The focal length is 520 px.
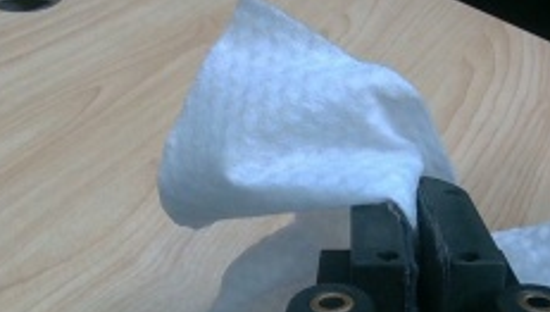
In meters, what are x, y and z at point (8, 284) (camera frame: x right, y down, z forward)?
(-0.102, 0.051, 0.213)

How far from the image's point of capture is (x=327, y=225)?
0.352 ft

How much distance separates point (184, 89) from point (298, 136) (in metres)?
0.214

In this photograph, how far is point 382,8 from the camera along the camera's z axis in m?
0.418

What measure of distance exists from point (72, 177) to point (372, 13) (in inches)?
10.30

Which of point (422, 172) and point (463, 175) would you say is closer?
point (422, 172)

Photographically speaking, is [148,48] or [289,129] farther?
[148,48]

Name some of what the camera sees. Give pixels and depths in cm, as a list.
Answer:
- white paper tissue (308, 134): 11.0 cm

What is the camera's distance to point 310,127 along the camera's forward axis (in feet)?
0.359

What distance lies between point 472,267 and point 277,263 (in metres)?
0.058

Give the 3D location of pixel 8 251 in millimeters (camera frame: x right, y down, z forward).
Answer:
(-107, 39, 224)

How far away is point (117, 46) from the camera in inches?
13.26

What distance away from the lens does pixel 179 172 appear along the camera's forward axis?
12.0 cm

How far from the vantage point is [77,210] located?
243 millimetres

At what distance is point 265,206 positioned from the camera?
0.357ft

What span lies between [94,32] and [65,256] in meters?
0.168

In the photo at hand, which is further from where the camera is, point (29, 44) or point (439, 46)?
point (439, 46)

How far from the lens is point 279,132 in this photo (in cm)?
11.0
